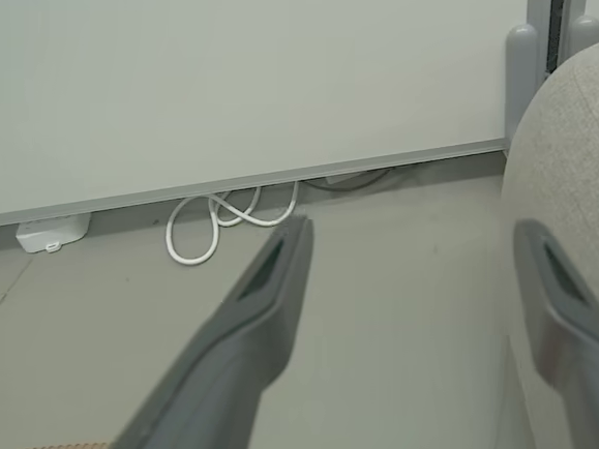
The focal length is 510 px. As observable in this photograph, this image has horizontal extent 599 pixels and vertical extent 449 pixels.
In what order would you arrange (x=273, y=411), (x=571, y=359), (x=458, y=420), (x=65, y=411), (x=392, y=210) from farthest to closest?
(x=392, y=210)
(x=65, y=411)
(x=273, y=411)
(x=458, y=420)
(x=571, y=359)

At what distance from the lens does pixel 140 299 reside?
29.14 inches

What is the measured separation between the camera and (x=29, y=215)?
0.83 metres

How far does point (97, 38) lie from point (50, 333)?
37.7 centimetres

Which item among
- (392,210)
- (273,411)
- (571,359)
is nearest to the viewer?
(571,359)

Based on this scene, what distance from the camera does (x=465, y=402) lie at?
0.50m

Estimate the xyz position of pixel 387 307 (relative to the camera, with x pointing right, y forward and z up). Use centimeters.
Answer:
(10.6, 61.4, -10.2)

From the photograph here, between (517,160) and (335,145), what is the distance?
0.39 meters

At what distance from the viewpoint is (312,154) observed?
719 mm

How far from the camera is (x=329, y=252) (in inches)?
27.99

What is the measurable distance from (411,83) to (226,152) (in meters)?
0.27

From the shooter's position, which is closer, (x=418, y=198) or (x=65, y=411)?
(x=65, y=411)

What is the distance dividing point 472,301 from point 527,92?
0.938 feet

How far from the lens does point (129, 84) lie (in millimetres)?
671

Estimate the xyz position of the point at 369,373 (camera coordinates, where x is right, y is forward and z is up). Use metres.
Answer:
(0.076, 0.555, -0.163)

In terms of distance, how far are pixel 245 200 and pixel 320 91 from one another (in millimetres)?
250

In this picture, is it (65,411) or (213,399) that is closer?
(213,399)

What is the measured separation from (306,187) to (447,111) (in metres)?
0.27

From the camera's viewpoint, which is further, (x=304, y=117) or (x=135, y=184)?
(x=135, y=184)

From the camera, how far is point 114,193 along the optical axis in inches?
31.10

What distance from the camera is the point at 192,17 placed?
1.987ft

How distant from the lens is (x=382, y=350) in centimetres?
57.2

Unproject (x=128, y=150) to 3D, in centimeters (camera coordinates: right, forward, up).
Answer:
(-22.2, 73.8, 10.0)
